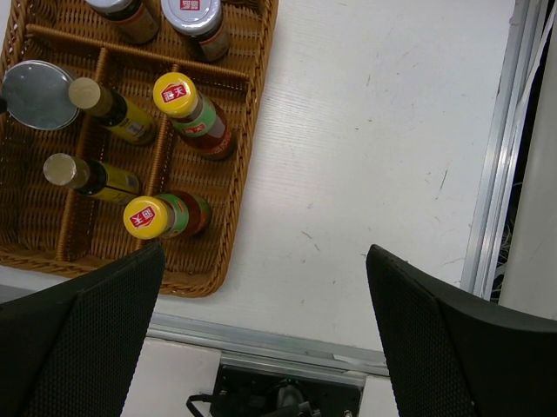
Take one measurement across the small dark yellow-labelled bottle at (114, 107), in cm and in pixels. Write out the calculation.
Actual size ≈ 3.5 cm
Endpoints: (103, 125), (122, 96)
Size in pixels = √((122 - 103)² + (125 - 96)²) = 35 px
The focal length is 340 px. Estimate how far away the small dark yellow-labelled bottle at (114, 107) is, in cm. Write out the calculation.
Depth = focal length · actual size / size in pixels = 340 · 3.5 / 35 = 34.0 cm
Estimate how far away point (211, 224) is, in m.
0.45
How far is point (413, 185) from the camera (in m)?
0.47
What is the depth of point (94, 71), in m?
0.44
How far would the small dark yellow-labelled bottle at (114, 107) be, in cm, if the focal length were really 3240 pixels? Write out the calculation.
Depth = focal length · actual size / size in pixels = 3240 · 3.5 / 35 = 324.0 cm
